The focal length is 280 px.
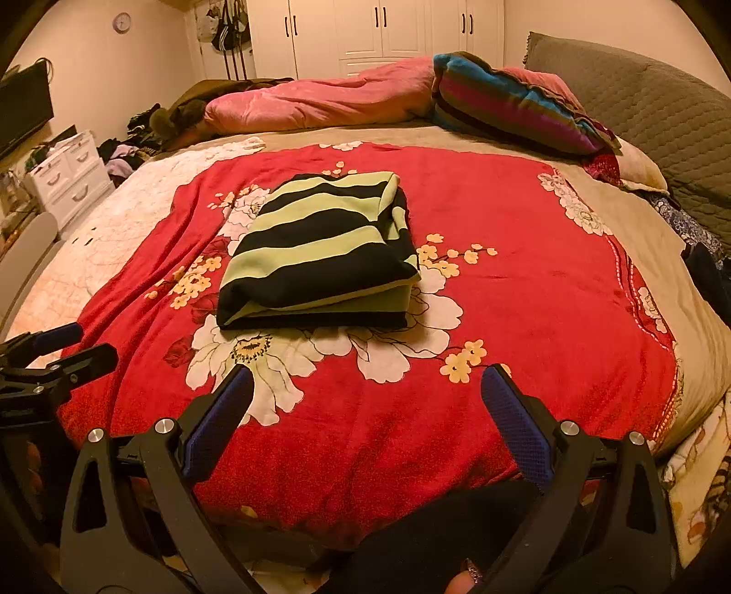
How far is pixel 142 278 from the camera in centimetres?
33.2

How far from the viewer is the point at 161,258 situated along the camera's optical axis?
364mm

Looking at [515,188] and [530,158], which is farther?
[530,158]

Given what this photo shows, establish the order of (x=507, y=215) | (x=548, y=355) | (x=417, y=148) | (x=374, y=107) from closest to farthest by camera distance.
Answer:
(x=548, y=355)
(x=507, y=215)
(x=417, y=148)
(x=374, y=107)

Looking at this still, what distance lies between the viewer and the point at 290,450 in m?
0.188

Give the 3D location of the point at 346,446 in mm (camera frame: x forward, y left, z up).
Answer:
(188, 14, -116)

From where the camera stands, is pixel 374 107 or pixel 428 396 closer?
pixel 428 396

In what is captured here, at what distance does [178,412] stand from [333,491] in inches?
6.37

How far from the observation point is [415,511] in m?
0.157

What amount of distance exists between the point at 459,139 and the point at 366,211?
1.944ft

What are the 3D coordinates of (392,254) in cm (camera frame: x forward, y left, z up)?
(21.9, -2.1, 2.9)

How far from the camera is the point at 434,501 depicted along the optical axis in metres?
0.161

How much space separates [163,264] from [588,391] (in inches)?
22.02

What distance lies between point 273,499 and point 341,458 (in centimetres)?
6.6

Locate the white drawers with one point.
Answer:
(69, 178)

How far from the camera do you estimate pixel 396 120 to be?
805 mm

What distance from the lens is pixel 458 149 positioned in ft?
2.076

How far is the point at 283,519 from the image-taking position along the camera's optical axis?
157 millimetres
